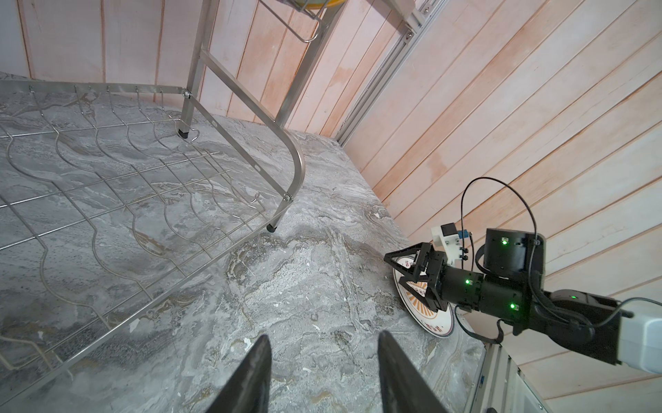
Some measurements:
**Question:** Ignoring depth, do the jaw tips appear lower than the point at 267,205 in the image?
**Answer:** yes

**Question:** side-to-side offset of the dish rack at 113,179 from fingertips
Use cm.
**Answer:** 27.4 to the left

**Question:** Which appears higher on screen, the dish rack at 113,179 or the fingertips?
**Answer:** the dish rack at 113,179

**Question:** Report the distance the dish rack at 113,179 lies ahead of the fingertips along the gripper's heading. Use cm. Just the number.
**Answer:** 22.4

